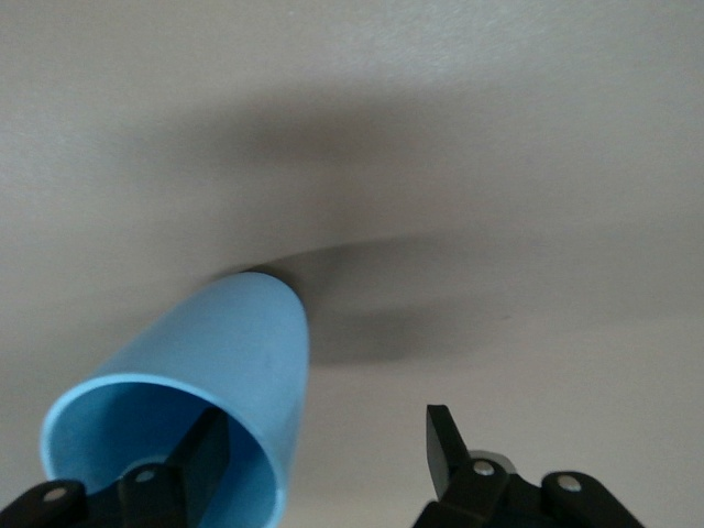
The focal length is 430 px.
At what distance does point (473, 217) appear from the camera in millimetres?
201

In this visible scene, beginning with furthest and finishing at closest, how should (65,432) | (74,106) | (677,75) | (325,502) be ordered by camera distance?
(325,502), (74,106), (677,75), (65,432)

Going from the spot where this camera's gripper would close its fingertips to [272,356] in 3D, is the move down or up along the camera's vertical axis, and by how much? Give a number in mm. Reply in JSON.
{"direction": "up", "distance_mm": 27}

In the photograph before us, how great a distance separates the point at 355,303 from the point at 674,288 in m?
0.158

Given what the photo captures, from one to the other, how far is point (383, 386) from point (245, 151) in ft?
0.482

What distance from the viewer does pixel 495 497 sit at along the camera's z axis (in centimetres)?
9.8

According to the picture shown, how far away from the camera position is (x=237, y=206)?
0.682ft

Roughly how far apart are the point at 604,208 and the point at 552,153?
37 mm

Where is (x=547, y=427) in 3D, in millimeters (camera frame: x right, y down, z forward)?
(112, 94, 246)

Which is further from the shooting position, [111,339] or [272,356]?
[111,339]

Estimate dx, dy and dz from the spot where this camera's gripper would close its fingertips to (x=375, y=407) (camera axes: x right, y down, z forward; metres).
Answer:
(0.023, 0.024, 0.086)

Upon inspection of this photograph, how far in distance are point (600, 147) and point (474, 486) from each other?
6.09 inches

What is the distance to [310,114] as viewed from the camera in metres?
0.189

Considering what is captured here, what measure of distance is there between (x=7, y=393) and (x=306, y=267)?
21.7cm

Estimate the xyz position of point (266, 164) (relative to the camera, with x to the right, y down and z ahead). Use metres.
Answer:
(-0.041, -0.047, 0.199)

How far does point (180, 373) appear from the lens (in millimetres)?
125

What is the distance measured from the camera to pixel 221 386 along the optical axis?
12.7cm

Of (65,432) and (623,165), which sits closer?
(65,432)

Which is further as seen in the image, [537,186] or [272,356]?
[537,186]

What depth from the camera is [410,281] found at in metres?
0.216

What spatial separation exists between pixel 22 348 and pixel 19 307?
0.095 feet

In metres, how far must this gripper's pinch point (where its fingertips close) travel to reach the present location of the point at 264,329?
0.043

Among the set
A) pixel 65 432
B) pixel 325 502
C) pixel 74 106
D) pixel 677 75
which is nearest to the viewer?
pixel 65 432

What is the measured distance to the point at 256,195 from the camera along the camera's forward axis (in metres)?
0.205

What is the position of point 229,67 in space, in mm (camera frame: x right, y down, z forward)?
(-54, -86, 183)

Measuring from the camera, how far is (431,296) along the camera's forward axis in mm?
219

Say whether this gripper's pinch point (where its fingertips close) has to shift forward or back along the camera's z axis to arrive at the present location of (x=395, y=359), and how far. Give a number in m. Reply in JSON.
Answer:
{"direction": "forward", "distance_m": 0.072}
